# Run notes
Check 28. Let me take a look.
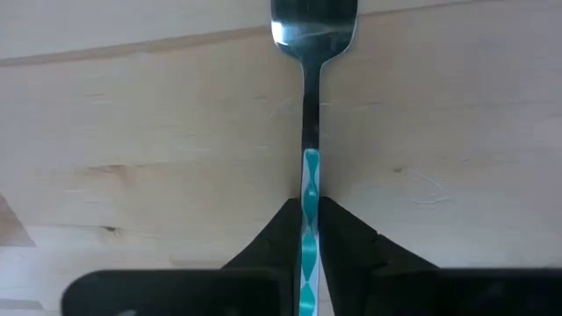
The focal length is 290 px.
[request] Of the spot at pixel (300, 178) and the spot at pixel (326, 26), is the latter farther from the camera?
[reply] no
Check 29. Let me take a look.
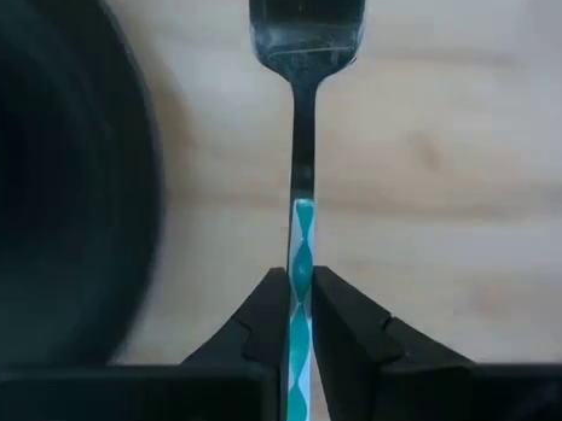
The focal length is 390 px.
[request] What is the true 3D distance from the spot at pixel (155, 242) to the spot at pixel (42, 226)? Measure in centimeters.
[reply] I get 5.2 cm.
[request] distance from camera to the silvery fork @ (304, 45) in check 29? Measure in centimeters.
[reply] Depth: 10.0 cm.
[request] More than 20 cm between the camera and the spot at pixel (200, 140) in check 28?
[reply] no
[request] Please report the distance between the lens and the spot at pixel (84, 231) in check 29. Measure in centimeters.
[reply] Maybe 17.5 cm.
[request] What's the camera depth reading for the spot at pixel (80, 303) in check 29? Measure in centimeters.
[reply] It's about 17.9 cm away.
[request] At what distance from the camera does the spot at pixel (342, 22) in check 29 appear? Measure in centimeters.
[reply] I'd estimate 10.0 cm.
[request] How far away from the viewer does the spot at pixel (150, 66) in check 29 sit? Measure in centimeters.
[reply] Estimated at 17.6 cm.
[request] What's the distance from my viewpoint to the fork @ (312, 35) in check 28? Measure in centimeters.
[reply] It's roughly 8.2 cm from the lens.
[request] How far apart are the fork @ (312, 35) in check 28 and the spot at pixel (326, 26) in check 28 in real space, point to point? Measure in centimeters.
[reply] Roughly 0.5 cm.
